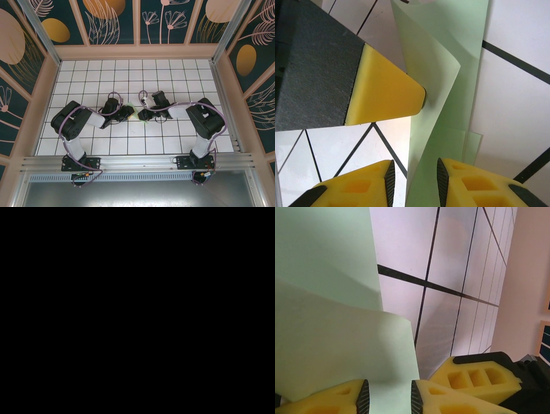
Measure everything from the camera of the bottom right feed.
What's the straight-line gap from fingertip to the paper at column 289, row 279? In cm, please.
5.8
